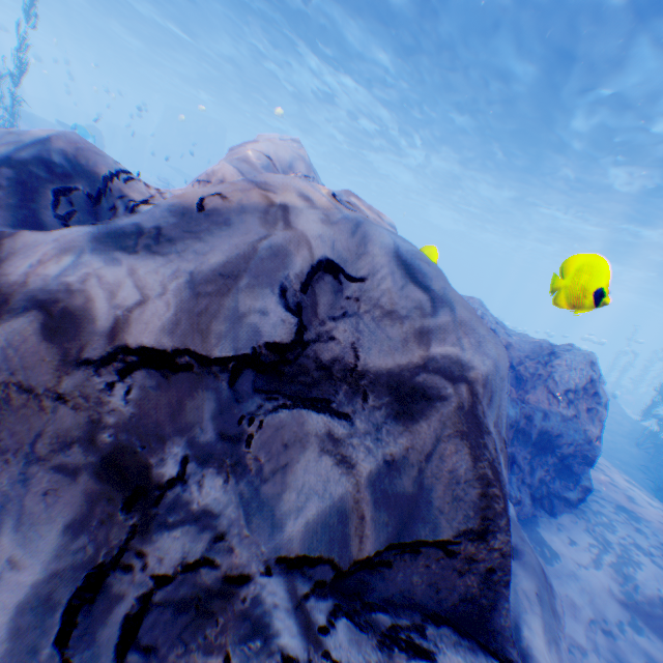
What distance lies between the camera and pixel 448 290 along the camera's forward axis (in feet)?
6.97

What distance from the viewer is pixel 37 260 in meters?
1.70

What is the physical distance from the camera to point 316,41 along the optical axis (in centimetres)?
1789

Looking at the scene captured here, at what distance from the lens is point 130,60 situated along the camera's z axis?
37.8 meters

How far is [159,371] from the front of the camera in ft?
5.12

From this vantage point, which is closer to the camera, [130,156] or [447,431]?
[447,431]

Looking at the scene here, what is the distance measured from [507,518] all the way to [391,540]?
59 centimetres

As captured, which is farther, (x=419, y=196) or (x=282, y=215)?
(x=419, y=196)

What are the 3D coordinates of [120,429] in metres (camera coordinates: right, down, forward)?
(-0.90, 0.42, 1.41)

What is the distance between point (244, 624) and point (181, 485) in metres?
0.59

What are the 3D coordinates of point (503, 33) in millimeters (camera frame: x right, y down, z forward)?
(6321, -10915, 12148)

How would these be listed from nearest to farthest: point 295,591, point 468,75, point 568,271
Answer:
point 295,591 → point 568,271 → point 468,75

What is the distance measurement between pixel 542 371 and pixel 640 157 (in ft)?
53.7

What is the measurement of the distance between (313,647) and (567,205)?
33.0 meters

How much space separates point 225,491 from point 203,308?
34.8 inches

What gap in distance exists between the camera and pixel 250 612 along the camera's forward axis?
1.32 metres

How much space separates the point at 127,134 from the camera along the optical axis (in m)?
42.5

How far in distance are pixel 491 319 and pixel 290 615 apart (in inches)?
342

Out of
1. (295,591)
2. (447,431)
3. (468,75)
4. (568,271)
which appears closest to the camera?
(295,591)

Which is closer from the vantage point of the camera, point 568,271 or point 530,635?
point 568,271

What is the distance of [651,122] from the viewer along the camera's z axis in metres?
13.5

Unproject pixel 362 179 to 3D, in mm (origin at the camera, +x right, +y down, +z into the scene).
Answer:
(4618, -22934, 50094)

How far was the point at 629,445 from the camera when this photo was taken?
14086mm
